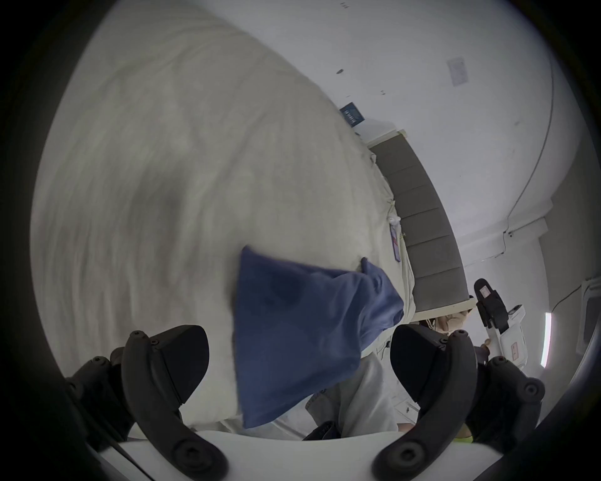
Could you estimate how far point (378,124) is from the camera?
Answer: Looks like 1013 mm.
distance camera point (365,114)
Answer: Approximately 948 mm.
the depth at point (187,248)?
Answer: Approximately 116 mm.
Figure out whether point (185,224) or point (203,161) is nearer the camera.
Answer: Closer: point (185,224)
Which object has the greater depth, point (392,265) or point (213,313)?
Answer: Point (392,265) is further away.
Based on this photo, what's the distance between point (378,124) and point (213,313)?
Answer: Estimated: 1404 mm.
